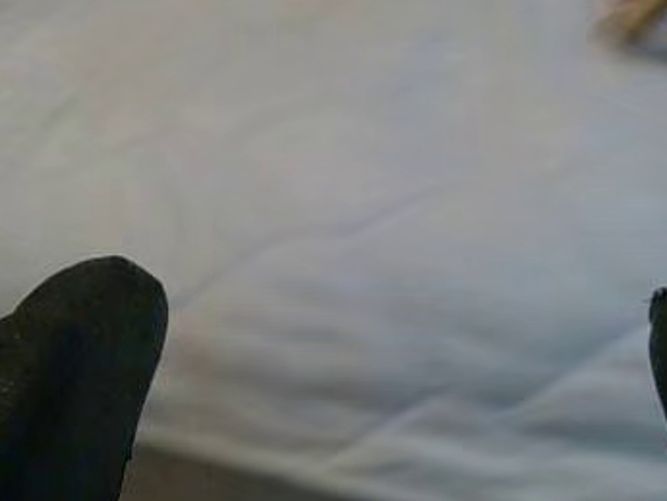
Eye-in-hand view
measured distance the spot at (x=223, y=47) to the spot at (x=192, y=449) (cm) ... 29.5
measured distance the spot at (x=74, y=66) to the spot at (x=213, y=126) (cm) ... 14.7
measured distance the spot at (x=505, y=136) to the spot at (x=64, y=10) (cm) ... 39.7
